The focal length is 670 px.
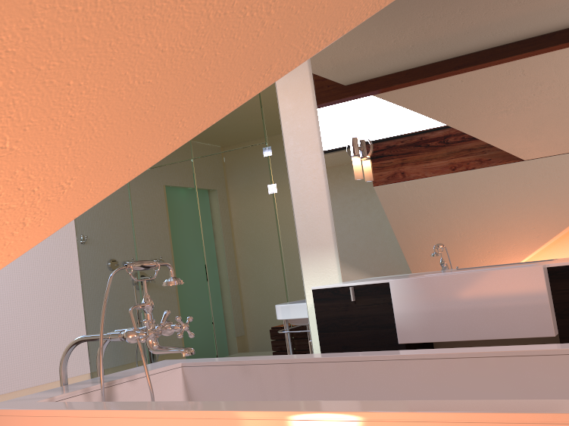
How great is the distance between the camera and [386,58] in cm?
335

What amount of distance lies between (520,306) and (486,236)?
0.56m

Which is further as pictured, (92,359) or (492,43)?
(92,359)

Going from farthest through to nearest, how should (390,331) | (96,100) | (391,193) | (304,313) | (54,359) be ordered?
(54,359) > (304,313) > (391,193) > (390,331) > (96,100)

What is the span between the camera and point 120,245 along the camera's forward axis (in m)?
5.60

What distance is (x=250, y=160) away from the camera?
4.97 metres

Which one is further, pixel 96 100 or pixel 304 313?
pixel 304 313

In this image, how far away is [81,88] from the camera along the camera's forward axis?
70 cm

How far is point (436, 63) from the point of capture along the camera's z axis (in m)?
3.21

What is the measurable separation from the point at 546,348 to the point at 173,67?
1.40 metres

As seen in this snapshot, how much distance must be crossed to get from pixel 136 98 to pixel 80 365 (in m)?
5.35

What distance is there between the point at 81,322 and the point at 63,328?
0.20 m

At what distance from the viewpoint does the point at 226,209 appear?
5.07 m

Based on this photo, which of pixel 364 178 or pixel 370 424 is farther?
pixel 364 178

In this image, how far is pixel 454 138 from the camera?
3150mm

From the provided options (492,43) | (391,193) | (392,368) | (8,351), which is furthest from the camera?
(8,351)

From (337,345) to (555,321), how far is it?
0.94 metres

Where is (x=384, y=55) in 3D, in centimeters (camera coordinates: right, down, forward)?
(50, -78, 335)

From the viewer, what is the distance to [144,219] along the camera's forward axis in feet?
18.0

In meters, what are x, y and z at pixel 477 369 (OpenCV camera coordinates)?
(0.53, 0.43, 1.84)

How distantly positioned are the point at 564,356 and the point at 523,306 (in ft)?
2.76

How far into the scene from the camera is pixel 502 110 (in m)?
3.04

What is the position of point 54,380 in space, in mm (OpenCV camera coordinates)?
(-1864, 1366, 5435)
